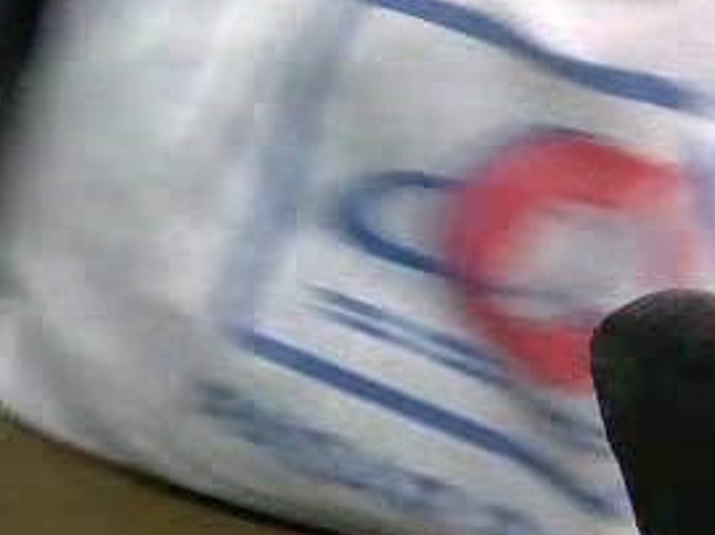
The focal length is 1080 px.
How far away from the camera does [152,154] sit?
270mm

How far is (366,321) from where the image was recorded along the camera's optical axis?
0.264m

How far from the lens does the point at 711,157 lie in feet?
0.873

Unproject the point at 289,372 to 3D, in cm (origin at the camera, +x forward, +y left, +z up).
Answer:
(26.9, 1.7, -2.6)

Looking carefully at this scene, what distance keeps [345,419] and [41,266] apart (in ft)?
0.294

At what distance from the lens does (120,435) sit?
283 millimetres

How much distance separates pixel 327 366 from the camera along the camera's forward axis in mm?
267

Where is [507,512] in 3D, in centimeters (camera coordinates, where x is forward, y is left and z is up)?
(27.6, -3.6, -6.0)

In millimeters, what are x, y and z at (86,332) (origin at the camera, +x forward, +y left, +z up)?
(278, 71, -17)

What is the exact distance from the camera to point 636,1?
264 millimetres

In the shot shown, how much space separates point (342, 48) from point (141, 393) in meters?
0.101

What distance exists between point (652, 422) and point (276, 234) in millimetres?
174

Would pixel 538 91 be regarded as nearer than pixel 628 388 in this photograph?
No

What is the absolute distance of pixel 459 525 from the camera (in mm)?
278

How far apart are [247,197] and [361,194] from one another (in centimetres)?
2.8

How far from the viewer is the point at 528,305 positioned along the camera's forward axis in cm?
26.0

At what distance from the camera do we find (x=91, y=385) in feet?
0.920

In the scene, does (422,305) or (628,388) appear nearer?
(628,388)

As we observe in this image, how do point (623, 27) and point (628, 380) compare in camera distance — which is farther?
point (623, 27)

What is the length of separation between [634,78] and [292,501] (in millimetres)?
132
